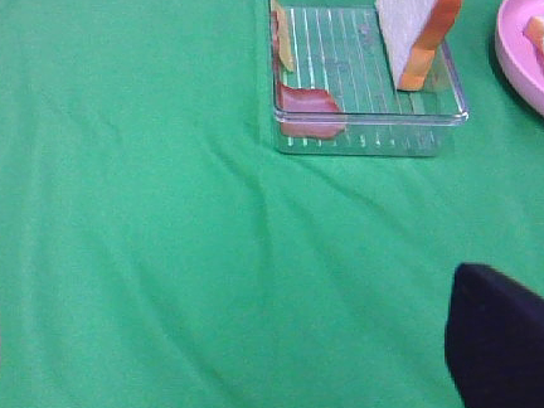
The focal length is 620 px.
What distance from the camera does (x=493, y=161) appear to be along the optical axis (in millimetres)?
475

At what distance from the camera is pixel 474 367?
11.8cm

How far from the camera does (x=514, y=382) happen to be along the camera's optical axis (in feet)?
0.345

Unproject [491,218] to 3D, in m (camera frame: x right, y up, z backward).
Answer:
(0.150, -0.009, -0.446)

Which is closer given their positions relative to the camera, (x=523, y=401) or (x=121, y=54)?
(x=523, y=401)

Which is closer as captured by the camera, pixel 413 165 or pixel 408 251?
pixel 408 251

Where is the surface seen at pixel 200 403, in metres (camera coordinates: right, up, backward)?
(-0.040, -0.110, -0.357)

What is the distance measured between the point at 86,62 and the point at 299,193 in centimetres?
21.2

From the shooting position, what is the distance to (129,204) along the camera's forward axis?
0.424 m

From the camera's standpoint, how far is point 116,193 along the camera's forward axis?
0.428 meters

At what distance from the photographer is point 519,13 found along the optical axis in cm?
55.4

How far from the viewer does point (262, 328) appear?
1.261 ft

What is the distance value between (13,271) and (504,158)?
356 millimetres

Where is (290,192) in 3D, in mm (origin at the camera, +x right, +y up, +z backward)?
(13, 9, -443)

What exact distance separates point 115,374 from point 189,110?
209 mm

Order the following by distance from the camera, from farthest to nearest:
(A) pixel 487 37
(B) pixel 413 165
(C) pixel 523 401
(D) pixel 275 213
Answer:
(A) pixel 487 37 → (B) pixel 413 165 → (D) pixel 275 213 → (C) pixel 523 401

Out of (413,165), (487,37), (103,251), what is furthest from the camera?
(487,37)

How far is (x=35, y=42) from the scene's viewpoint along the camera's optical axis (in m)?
0.507

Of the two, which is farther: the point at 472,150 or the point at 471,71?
the point at 471,71

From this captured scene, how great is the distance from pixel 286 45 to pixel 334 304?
230mm

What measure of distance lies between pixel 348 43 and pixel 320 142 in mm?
124

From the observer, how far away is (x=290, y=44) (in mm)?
527

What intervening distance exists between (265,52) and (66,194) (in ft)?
0.689
